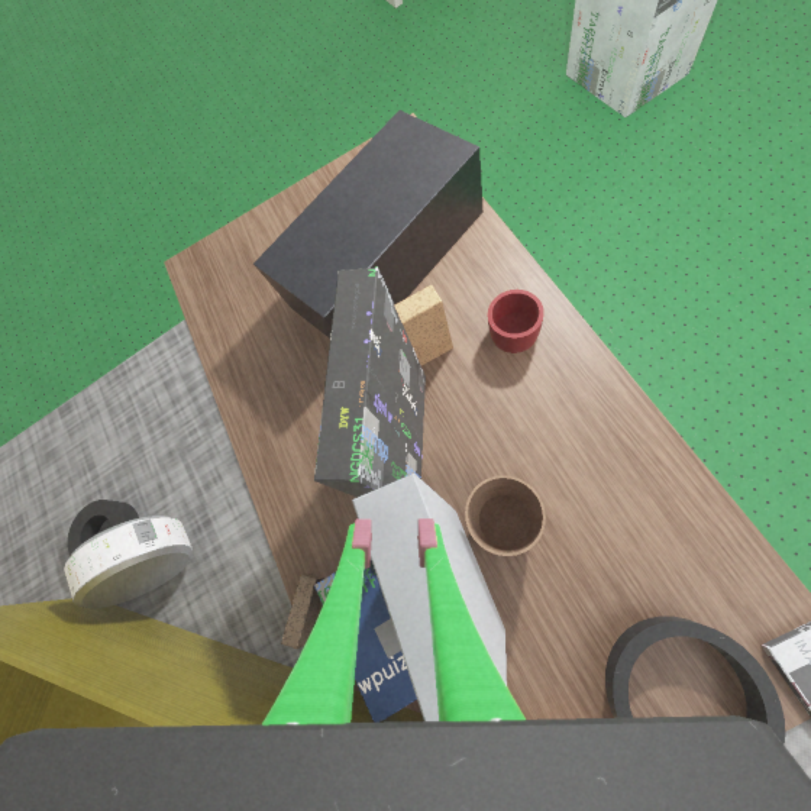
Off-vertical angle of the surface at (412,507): 90 degrees
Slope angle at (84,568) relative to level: 6 degrees
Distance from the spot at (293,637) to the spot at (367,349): 23.7 centimeters
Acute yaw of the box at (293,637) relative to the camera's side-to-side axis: 76 degrees
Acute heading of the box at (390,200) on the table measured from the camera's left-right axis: 49 degrees
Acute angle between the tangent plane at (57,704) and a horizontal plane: 2 degrees
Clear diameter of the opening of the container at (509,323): 3.8 centimeters
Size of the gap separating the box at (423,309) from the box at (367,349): 1.0 centimeters
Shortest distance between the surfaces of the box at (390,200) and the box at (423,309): 4.2 centimeters
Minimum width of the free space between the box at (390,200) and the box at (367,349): 5.0 centimeters
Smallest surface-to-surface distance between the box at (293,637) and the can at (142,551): 10.1 centimeters
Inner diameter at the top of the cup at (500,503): 4.8 centimeters
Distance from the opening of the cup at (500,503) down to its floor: 5.6 centimeters
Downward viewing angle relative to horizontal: 68 degrees
